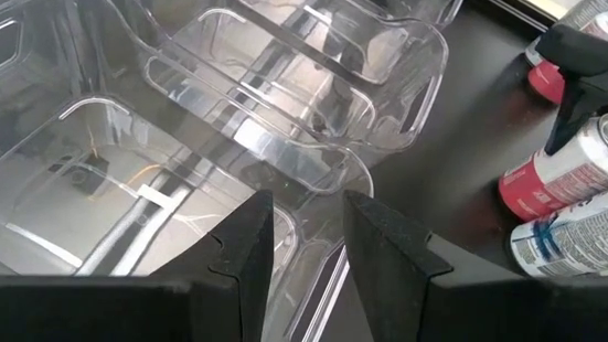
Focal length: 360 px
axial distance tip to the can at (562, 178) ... 8.1 inches
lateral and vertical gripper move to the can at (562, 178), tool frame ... right by 10.1 inches, down by 3.4 inches
